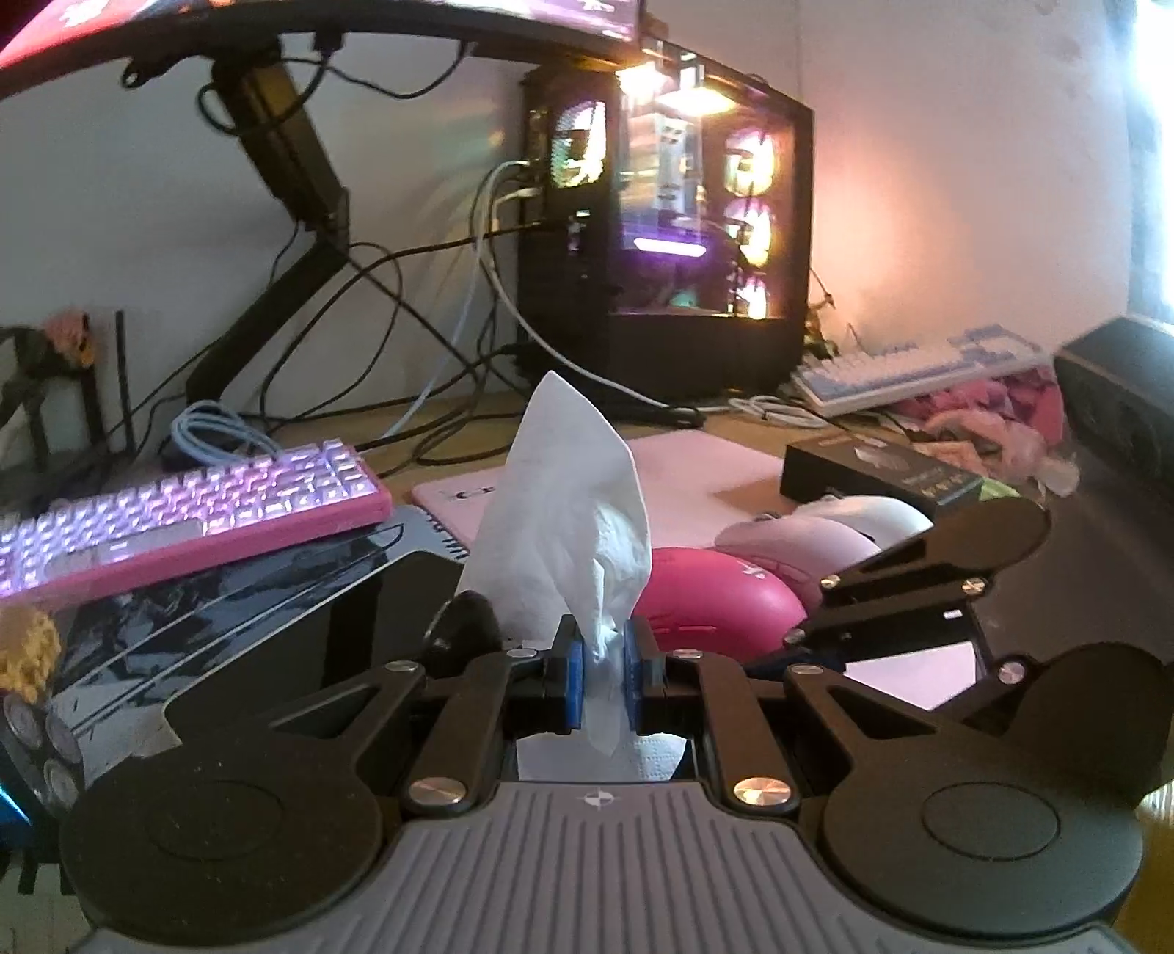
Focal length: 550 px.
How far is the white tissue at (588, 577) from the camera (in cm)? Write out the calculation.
Real size ≈ 4.9 cm
Edges: (483, 595), (650, 568)
Apparent size = sqrt((650 - 483)^2 + (595 - 568)^2) = 169 px
Depth = focal length * real size / apparent size = 550 * 4.9 / 169 = 15.9 cm
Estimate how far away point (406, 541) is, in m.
0.31
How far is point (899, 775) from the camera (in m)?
0.06
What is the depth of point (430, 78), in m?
0.50
